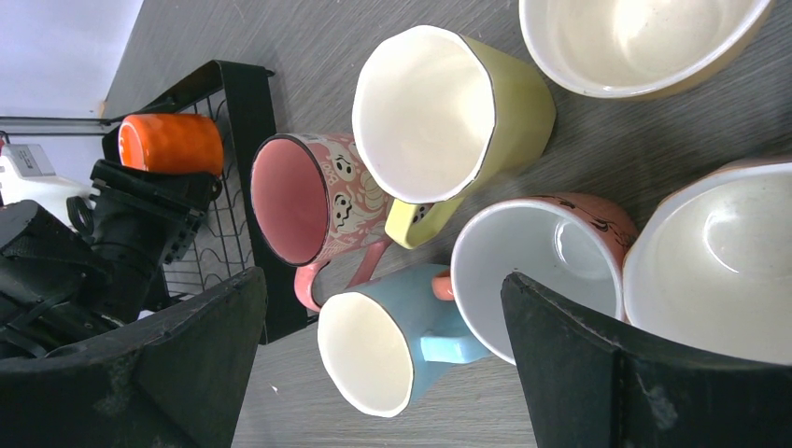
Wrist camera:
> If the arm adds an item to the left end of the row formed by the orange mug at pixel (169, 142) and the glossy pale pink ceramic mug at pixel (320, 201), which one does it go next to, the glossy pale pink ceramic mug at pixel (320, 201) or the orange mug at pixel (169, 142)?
the orange mug
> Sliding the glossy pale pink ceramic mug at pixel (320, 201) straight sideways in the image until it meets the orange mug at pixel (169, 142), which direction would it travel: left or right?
left
